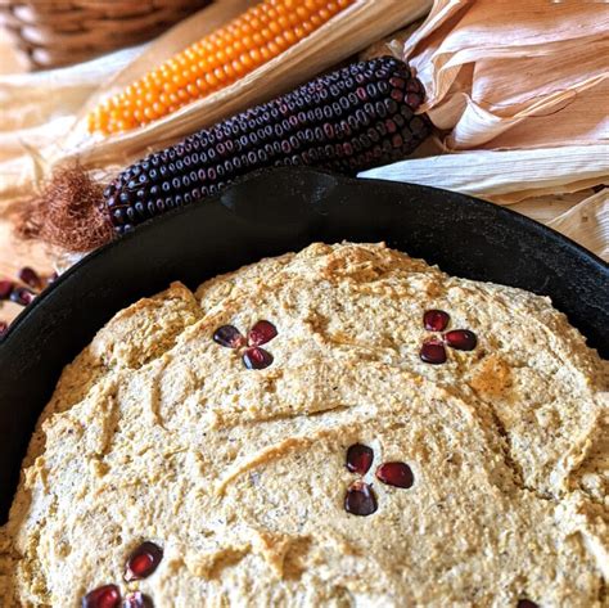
The dark purple corn cob at pixel [283, 136] is how far from the camera?
[A] 90.2 inches
[B] 33.9 inches
[C] 55.3 inches
[D] 20.8 inches
Answer:
[D]
what's the real distance the dark purple corn cob at pixel [283, 136] to the spot at [380, 504]
[A] 39.4 inches
[B] 12.4 inches
[C] 7.0 inches
[D] 22.1 inches
Answer:
[C]
Let me know the depth of the spot at [210, 450].
[A] 3.9 inches
[B] 8.2 inches
[C] 1.9 inches
[D] 17.3 inches
Answer:
[D]
When you look at this picture and think about how far things are from the camera, which would you say is nearer, the spot at [380, 504] or the spot at [211, 48]?
[A] the spot at [380, 504]
[B] the spot at [211, 48]
Answer:
[A]
Tell me the distance between the spot at [210, 450] and the spot at [601, 189].
[A] 8.1 inches
[B] 5.5 inches
Answer:
[A]
Give the depth of the spot at [601, 189] relative to the camera.
[A] 35.4 inches
[B] 12.1 inches
[C] 60.6 inches
[D] 20.7 inches
Answer:
[D]
